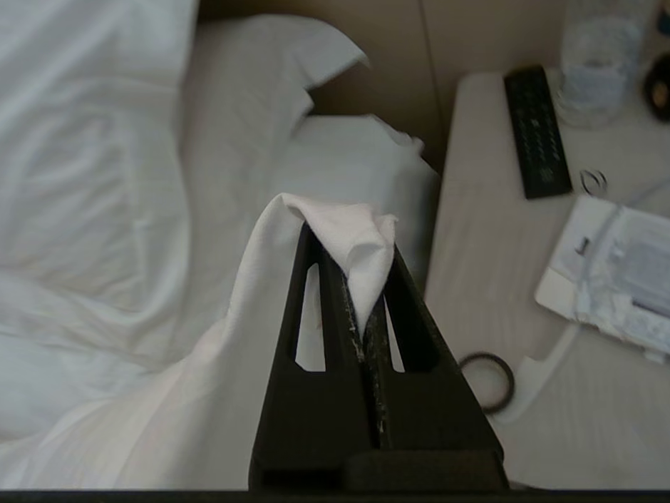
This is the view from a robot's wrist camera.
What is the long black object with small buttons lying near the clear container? It is a remote control.
Camera-to-point at (241, 23) range? Reply in plain English. About 21 inches.
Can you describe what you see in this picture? A black gripper holds up a piece of white fabric over a bed with white bedding and pillows, beside a pale nightstand with several small items on it.
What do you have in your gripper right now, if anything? I am gripping a piece of white fabric between my fingertips.
how far away is the point at (627, 361) from the camera in this shot
Reply in plain English. 17 inches.
Depth-wise, which is further back, the remote at (537, 131) or the spot at (661, 278)? Reply in plain English. I think the remote.
